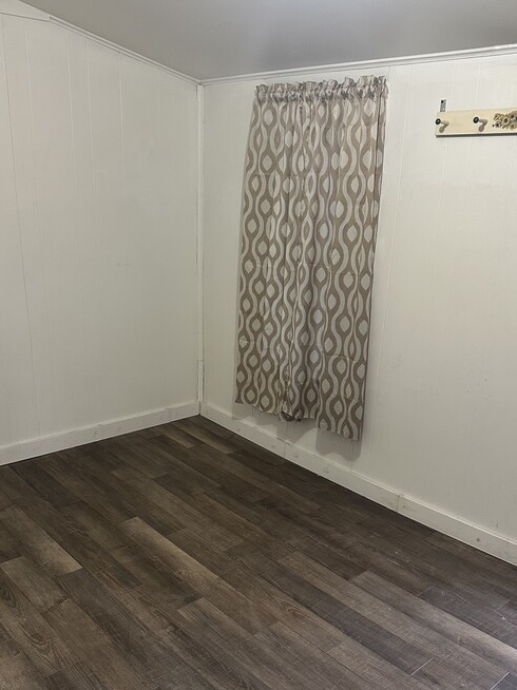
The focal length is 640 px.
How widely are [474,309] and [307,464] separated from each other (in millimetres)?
1259

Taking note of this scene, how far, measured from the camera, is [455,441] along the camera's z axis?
2724 millimetres

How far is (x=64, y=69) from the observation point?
314 cm

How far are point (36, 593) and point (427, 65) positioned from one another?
252 centimetres

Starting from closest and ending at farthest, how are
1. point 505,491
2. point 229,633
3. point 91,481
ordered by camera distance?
point 229,633, point 505,491, point 91,481

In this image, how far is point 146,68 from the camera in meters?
3.42

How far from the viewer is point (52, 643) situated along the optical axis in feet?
6.64

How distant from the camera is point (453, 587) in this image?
2416 mm

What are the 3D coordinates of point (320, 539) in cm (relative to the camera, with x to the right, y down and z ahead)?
(26, 84, 271)

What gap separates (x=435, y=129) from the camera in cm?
263

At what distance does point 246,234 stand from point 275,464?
1241mm

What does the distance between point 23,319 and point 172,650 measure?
1.89 metres

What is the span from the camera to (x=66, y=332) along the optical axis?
339cm

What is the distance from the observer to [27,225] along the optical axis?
3159mm

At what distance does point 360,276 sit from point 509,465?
1.01m

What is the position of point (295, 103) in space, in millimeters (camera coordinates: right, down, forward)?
(174, -1126, 3056)

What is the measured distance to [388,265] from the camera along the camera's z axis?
9.36ft

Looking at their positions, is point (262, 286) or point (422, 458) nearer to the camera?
point (422, 458)

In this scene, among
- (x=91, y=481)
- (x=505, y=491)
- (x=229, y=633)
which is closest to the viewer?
(x=229, y=633)

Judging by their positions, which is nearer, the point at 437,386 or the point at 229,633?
the point at 229,633

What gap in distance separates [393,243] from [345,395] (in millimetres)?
729

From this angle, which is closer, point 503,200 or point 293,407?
point 503,200

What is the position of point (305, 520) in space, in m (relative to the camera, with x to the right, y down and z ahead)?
(0.21, 0.80, 2.86)
